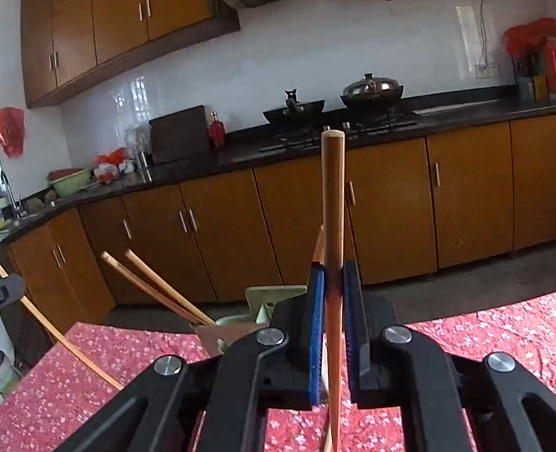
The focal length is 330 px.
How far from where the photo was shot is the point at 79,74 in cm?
163.9

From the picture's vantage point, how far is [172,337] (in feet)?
1.830

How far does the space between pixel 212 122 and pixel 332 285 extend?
1998 mm

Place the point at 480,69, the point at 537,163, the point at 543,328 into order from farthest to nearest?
the point at 480,69, the point at 537,163, the point at 543,328

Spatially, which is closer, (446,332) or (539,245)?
(446,332)

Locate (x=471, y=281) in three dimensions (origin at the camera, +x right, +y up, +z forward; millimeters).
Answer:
(906, -290, 1389)

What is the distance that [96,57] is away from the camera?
5.179 ft

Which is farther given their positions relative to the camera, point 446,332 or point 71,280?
point 71,280

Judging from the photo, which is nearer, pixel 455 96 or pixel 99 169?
pixel 455 96

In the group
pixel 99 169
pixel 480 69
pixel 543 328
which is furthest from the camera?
pixel 99 169

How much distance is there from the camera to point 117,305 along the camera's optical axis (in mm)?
1990

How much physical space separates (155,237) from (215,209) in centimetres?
40.8

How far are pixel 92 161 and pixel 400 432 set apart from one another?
2.602m

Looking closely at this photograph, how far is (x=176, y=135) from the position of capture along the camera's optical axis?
6.453 ft

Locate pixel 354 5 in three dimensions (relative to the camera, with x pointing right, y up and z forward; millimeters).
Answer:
(396, 1245, 1554)

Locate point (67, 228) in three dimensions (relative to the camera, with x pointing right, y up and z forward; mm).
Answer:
(-1212, -54, 1634)

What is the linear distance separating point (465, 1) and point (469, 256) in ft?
4.864

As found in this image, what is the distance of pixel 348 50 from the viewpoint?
1.660 metres

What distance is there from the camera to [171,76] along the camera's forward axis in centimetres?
191.4

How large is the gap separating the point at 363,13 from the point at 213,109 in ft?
3.483

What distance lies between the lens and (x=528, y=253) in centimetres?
138.5

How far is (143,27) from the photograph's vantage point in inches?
57.74

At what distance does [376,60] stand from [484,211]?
3.346 ft
